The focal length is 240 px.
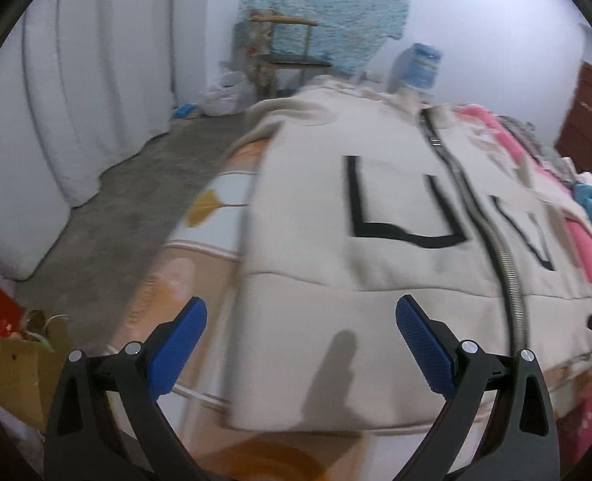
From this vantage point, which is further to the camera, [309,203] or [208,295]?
[309,203]

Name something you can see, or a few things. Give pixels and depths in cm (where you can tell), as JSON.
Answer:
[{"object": "cream jacket", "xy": [378, 266], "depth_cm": 16.3}, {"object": "brown paper bag", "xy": [25, 359]}]

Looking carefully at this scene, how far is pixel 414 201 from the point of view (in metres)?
0.208

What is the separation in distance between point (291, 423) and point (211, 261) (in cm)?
12.3

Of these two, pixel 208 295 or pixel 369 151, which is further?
pixel 369 151

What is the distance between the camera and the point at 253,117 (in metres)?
0.349

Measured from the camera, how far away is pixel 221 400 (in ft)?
0.348

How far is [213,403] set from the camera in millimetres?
105

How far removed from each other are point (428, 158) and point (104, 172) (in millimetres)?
1457

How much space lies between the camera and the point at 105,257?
0.687m

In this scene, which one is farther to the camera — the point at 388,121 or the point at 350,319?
the point at 388,121

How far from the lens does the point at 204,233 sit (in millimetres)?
183

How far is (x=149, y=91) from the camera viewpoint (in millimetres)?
1004

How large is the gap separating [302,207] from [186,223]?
10.0 cm

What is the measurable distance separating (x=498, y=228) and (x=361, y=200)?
0.583ft

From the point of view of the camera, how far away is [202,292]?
153 mm

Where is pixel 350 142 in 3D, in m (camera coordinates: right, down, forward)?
(0.067, -0.120, 0.270)

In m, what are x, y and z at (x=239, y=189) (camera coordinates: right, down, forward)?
(-0.054, -0.048, 0.218)
